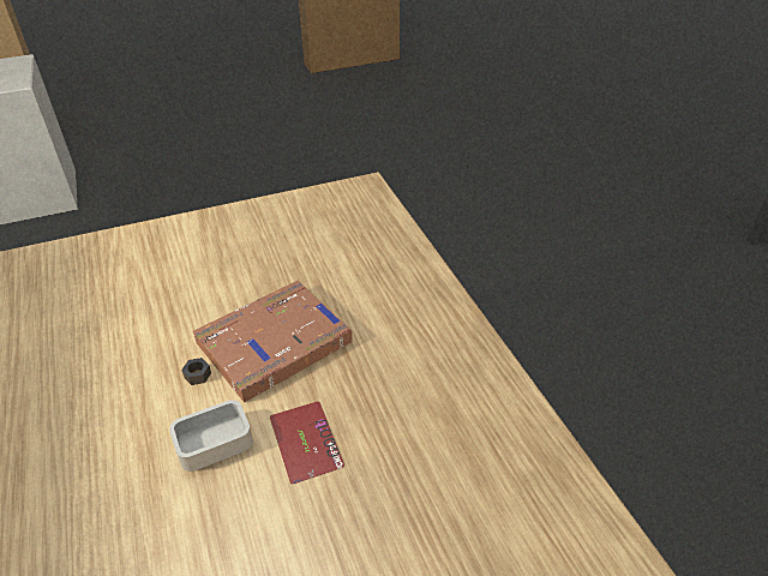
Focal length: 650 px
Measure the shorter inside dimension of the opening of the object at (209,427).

41 mm

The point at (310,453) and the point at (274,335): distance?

153 mm

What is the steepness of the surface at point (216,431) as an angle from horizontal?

0°

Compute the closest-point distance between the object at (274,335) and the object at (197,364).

7 mm

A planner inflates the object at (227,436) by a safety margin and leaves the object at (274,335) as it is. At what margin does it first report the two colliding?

16 mm

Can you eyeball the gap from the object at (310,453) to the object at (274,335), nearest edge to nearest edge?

32 mm

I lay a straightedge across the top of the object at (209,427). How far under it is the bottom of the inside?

19 mm

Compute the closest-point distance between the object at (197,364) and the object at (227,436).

55 mm

